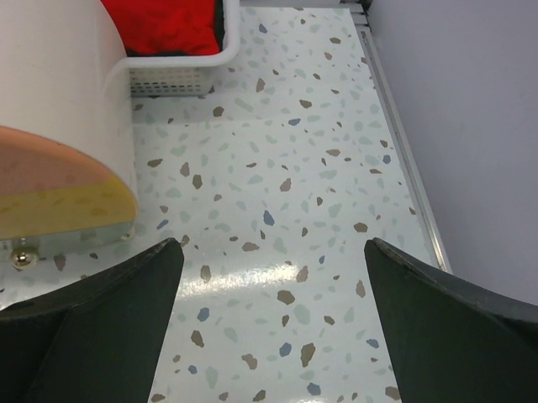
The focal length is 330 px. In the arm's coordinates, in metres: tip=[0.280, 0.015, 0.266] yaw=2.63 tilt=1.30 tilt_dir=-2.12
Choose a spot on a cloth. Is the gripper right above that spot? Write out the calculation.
Cloth: at (154, 27)
Going straight down, the gripper lands at: (248, 312)
Offset right in the image ≈ -0.122 m
Offset up in the image ≈ 0.293 m
Image right, in the arm's axes = (cos(yaw), sin(yaw)) = (cos(2.63), sin(2.63)) = (-0.872, 0.490)
Image up, in the arm's axes = (-sin(yaw), cos(yaw)) = (-0.490, -0.872)
Move = offset right * image right + offset up * image up = -0.122 * (-0.872, 0.490) + 0.293 * (-0.490, -0.872) = (-0.037, -0.315) m
Goal = tip + move = (0.280, 0.015) + (-0.037, -0.315) = (0.243, -0.300) m
Length of the move = sqrt((-0.037)^2 + (-0.315)^2) = 0.317 m
Lined up (within 0.02 m)? 0.317 >= 0.02, so no
